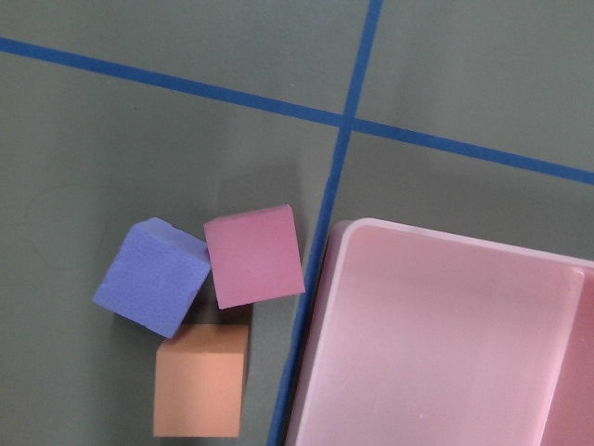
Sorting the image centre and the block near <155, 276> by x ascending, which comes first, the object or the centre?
The object
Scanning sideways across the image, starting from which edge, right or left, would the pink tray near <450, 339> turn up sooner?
Right
